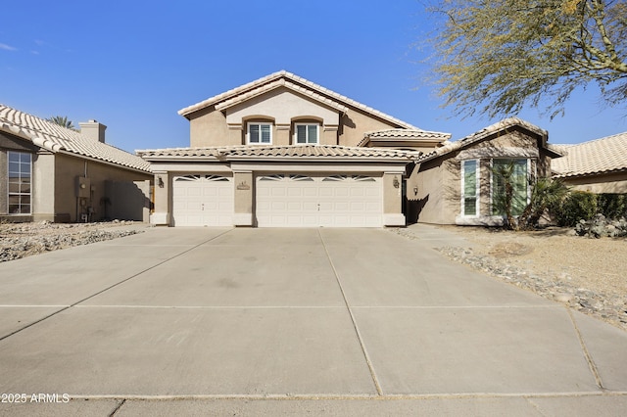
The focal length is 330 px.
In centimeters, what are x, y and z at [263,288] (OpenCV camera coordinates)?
(-83, 132, 547)

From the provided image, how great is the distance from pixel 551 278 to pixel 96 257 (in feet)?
31.6

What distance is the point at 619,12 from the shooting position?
8.95m

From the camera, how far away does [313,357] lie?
3.24m

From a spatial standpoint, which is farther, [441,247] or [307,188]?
[307,188]

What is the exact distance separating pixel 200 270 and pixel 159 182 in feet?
30.8

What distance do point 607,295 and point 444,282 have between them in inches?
94.5

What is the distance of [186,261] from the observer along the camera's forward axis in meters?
7.32

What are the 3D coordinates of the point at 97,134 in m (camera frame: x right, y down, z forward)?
(-16.82, -5.76, 25.73)

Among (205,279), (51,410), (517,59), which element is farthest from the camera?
(517,59)

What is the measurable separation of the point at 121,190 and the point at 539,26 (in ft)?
66.8

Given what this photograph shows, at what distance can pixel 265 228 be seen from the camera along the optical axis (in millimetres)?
14016

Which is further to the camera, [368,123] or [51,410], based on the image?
[368,123]

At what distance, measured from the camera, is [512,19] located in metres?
8.95

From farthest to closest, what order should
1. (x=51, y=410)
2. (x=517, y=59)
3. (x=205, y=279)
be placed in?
(x=517, y=59) → (x=205, y=279) → (x=51, y=410)

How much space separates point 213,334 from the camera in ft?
12.2

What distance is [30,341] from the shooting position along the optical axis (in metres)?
3.52

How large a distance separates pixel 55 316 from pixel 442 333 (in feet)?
15.6

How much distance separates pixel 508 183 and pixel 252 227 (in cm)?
1036

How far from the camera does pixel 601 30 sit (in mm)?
9070

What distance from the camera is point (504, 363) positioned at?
3.16m

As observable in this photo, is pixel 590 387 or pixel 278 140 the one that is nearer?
pixel 590 387

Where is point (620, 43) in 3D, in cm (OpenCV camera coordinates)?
(882, -474, 949)
